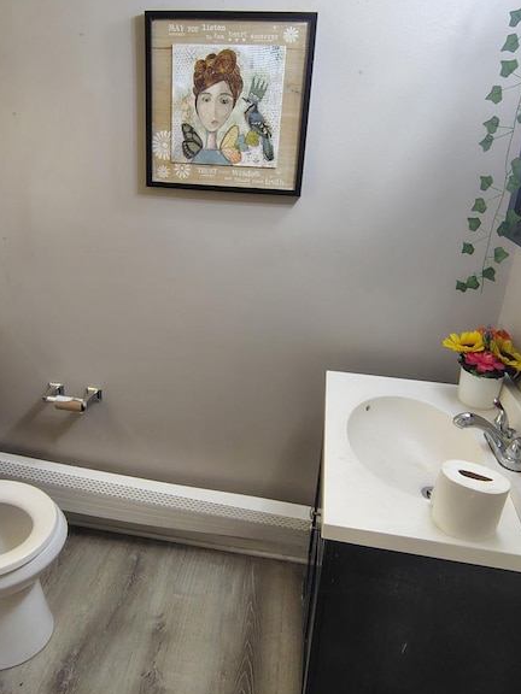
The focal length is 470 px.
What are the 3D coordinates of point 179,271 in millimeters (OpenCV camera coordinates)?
(-276, -256, 1548)

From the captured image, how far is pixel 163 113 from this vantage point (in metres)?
1.35

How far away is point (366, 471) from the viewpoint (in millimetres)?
1072

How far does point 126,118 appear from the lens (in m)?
1.38

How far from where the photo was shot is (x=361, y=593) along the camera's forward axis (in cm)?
99

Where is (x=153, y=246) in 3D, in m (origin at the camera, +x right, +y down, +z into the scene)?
(-0.36, -0.34, 1.53)

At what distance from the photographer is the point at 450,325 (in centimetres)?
151

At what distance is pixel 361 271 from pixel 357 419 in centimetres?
46

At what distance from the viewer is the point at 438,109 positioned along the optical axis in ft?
4.21

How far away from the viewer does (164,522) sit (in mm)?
1780

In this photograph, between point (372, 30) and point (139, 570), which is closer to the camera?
point (372, 30)

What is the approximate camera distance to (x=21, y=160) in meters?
1.47

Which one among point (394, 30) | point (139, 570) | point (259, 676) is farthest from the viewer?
point (139, 570)

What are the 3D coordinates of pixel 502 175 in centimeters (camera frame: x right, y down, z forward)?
(66, -48, 133)

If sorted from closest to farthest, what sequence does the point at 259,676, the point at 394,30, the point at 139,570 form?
the point at 394,30
the point at 259,676
the point at 139,570

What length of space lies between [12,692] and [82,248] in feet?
4.47

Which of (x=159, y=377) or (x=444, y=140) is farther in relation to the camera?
(x=159, y=377)

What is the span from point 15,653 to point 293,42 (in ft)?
6.44

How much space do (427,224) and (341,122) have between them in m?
0.39

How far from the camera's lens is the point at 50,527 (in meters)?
1.39

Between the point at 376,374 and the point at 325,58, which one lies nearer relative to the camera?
the point at 325,58

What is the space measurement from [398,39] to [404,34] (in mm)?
18

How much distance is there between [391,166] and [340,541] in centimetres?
100
